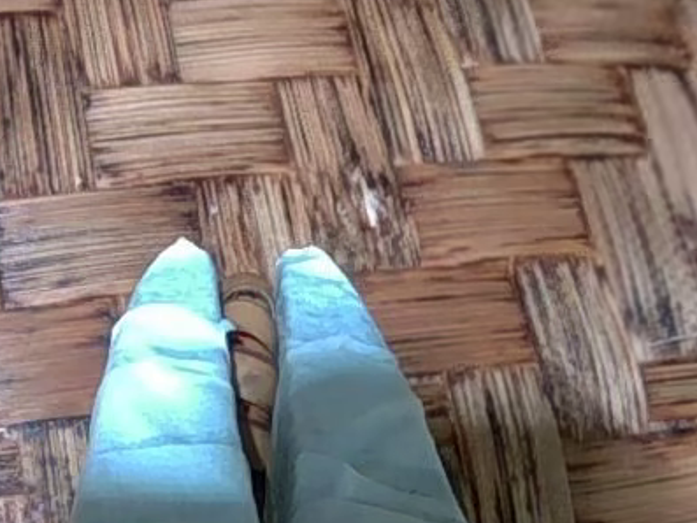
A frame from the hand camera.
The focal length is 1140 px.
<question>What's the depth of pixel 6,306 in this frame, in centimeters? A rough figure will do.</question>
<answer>14 centimeters</answer>
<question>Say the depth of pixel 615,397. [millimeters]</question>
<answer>158 millimeters</answer>
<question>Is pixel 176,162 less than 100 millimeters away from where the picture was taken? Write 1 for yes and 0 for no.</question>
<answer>0</answer>
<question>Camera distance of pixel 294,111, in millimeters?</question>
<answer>156 millimeters</answer>
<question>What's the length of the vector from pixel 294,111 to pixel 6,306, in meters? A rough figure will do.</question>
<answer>0.05 meters</answer>
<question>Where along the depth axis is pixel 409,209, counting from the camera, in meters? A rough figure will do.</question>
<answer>0.16 meters</answer>
